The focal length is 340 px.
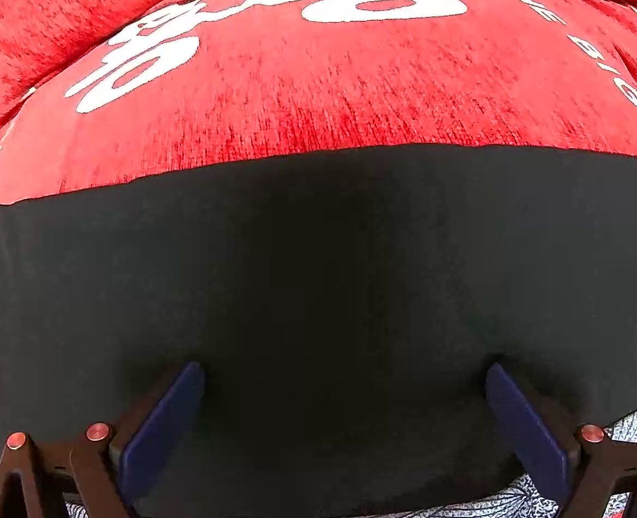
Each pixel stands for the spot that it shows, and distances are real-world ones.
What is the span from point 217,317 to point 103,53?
36.1 cm

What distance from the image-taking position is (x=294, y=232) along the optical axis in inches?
5.01

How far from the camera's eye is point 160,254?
131 mm

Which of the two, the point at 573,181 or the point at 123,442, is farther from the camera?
the point at 573,181

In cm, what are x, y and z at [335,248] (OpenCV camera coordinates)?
(0.6, -0.4, 12.3)

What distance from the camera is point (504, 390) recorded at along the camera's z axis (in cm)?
8.7

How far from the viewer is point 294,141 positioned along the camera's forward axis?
15.1 cm

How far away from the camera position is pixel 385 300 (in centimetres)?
11.5

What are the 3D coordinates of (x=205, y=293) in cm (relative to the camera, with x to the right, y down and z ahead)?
(-4.3, 1.3, 12.3)

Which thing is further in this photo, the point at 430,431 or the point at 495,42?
the point at 495,42

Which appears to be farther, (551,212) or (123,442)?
(551,212)

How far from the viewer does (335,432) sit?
10.2 cm

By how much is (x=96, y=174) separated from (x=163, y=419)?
0.542 ft

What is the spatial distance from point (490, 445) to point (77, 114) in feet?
1.154

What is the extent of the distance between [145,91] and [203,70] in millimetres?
48

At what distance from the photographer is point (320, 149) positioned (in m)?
0.139

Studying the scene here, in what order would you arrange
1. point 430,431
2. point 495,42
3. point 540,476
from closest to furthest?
point 540,476 → point 430,431 → point 495,42

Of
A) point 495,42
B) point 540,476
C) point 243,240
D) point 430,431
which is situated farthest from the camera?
point 495,42

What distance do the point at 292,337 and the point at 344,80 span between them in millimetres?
136

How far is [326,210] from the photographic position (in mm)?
129

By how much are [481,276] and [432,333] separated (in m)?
0.029

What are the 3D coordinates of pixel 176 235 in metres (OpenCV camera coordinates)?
(-0.060, -0.010, 0.133)

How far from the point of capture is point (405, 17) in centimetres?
18.7
